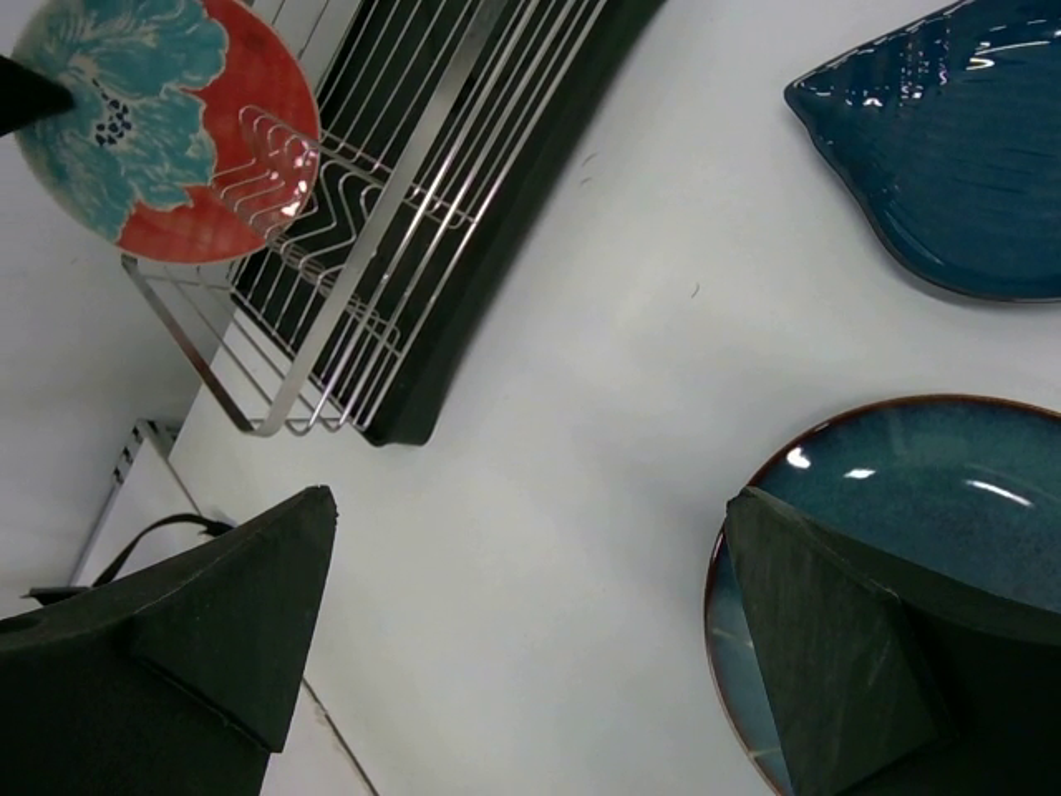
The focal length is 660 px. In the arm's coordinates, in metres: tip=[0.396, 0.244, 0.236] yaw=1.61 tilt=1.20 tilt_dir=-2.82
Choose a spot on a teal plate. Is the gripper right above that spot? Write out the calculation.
Teal plate: pixel (905, 498)
Spot straight below the gripper: (801, 539)
Offset right in the picture: about 0.054 m
Offset up in the picture: about 0.017 m
Picture right, in the arm's axes = (cos(yaw), sin(yaw)) = (cos(1.61), sin(1.61)) = (-0.039, 0.999)
Picture up, in the arm's axes = (-sin(yaw), cos(yaw)) = (-0.999, -0.039)
Move = offset right * picture right + offset up * picture up = 0.054 * (-0.039, 0.999) + 0.017 * (-0.999, -0.039) = (-0.019, 0.053) m
New position = tip + move = (0.396, 0.244) + (-0.019, 0.053) = (0.377, 0.297) m
Distance to move = sqrt((-0.019)^2 + 0.053^2) = 0.056 m
Lined up (within 0.02 m)? 0.056 >= 0.02, so no
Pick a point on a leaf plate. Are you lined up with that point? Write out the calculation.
Leaf plate: pixel (954, 156)
Spot straight below the gripper: (801, 539)
Offset right in the picture: about 0.098 m
Offset up in the picture: about 0.181 m
Picture right, in the arm's axes = (cos(yaw), sin(yaw)) = (cos(1.61), sin(1.61)) = (-0.039, 0.999)
Picture up, in the arm's axes = (-sin(yaw), cos(yaw)) = (-0.999, -0.039)
Move = offset right * picture right + offset up * picture up = 0.098 * (-0.039, 0.999) + 0.181 * (-0.999, -0.039) = (-0.185, 0.091) m
New position = tip + move = (0.396, 0.244) + (-0.185, 0.091) = (0.211, 0.335) m
Distance to move = sqrt((-0.185)^2 + 0.091^2) = 0.206 m
Lined up (within 0.02 m)? 0.206 >= 0.02, so no
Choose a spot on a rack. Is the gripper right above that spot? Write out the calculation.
Rack: pixel (435, 183)
Spot straight below the gripper: (801, 539)
Offset right in the picture: about -0.197 m
Offset up in the picture: about 0.245 m
Picture right, in the arm's axes = (cos(yaw), sin(yaw)) = (cos(1.61), sin(1.61)) = (-0.039, 0.999)
Picture up, in the arm's axes = (-sin(yaw), cos(yaw)) = (-0.999, -0.039)
Move = offset right * picture right + offset up * picture up = -0.197 * (-0.039, 0.999) + 0.245 * (-0.999, -0.039) = (-0.237, -0.206) m
New position = tip + move = (0.396, 0.244) + (-0.237, -0.206) = (0.159, 0.038) m
Distance to move = sqrt((-0.237)^2 + (-0.206)^2) = 0.314 m
Lined up (within 0.02 m)? 0.314 >= 0.02, so no
